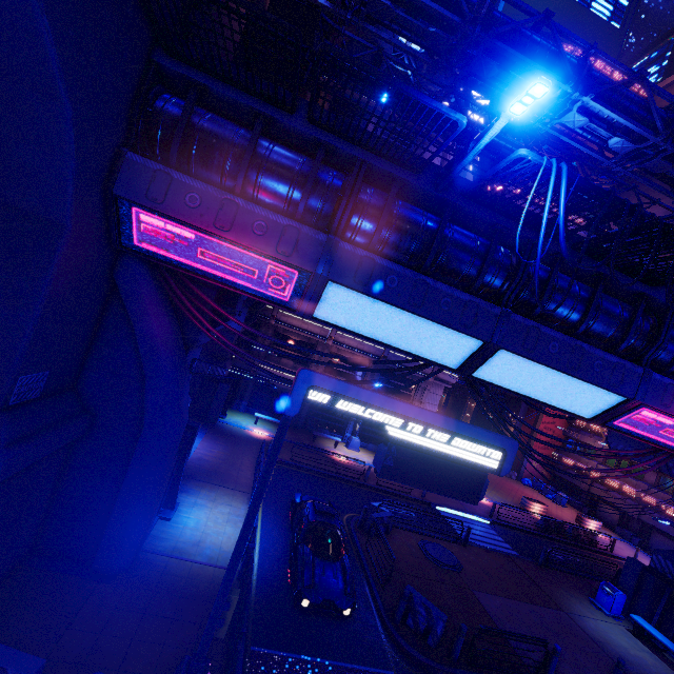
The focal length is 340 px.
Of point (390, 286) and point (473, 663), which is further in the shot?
point (473, 663)

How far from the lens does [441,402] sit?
5991 cm

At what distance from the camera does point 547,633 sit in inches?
525

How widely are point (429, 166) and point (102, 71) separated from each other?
22.6ft

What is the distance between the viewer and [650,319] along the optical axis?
10.2 meters

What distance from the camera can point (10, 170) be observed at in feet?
20.3

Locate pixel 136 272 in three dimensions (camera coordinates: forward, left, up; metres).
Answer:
(8.88, 5.28, 1.71)

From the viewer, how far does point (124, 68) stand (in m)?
6.54

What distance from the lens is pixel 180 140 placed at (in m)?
7.51

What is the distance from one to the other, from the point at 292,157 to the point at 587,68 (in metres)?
14.8

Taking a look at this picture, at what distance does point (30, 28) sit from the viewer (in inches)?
189

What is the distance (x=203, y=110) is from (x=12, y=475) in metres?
8.67

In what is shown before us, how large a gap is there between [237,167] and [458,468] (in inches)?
335

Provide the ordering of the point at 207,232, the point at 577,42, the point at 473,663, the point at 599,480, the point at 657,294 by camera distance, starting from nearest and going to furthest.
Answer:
the point at 207,232 < the point at 657,294 < the point at 473,663 < the point at 577,42 < the point at 599,480

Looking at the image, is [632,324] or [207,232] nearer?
[207,232]

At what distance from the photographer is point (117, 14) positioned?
19.3 feet

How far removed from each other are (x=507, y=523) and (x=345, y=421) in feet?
46.0

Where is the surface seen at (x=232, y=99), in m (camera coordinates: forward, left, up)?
(7.56, 2.35, 5.33)

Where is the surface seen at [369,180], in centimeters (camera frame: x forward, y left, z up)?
(907, -86, 421)

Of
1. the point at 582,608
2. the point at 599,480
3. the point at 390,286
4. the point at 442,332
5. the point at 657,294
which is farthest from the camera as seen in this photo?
the point at 599,480

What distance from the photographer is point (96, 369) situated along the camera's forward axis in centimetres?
906

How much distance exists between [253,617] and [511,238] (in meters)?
13.0

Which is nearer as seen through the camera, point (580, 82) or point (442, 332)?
point (442, 332)
